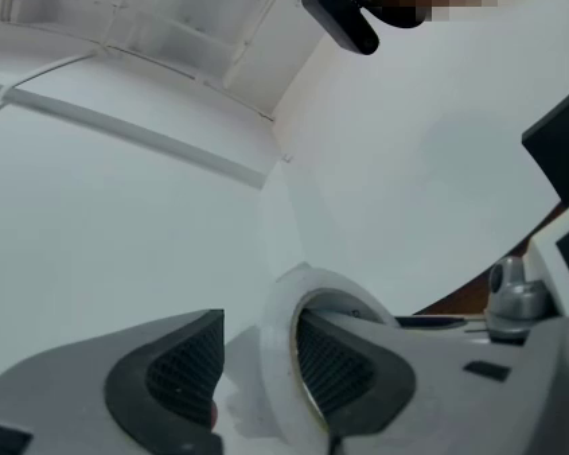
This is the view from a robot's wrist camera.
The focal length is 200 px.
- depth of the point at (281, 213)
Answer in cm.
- Approx. 76 cm.
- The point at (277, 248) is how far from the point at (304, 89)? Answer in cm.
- Approx. 119 cm.
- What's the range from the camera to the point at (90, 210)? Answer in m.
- Approx. 0.41 m.
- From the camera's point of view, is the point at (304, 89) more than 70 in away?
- No.
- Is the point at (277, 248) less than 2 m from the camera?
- Yes.
